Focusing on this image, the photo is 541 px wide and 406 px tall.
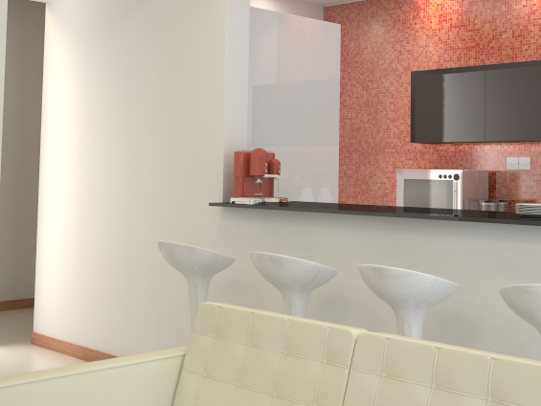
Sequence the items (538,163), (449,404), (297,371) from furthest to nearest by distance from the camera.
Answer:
(538,163) → (297,371) → (449,404)

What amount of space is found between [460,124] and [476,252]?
11.5ft

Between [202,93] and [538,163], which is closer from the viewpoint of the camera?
[202,93]

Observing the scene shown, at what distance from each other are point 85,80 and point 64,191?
2.91 feet

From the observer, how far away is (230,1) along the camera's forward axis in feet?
17.3

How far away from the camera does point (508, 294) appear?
3212 millimetres

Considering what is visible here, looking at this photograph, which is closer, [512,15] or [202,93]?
[202,93]

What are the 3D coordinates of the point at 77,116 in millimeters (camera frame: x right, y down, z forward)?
(-1485, -671, 6599)

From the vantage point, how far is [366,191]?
28.0 ft

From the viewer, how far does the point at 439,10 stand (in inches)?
308

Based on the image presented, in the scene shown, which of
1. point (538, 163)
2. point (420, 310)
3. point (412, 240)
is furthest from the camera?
point (538, 163)

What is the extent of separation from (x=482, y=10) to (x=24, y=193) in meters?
4.86

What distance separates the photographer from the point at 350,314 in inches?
179

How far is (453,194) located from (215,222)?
8.68 ft

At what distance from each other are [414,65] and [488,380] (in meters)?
6.12

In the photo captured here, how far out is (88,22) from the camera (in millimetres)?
6483

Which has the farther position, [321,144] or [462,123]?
[462,123]

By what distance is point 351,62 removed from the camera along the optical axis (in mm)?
8651

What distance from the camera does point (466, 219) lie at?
12.7 feet

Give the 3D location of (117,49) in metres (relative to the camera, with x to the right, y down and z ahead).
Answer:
(-1.12, -1.12, 6.19)

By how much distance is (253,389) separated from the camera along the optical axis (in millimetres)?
2885

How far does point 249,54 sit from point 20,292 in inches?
171

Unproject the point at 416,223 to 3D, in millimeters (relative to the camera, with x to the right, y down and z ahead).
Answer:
(724, 102, 4210)
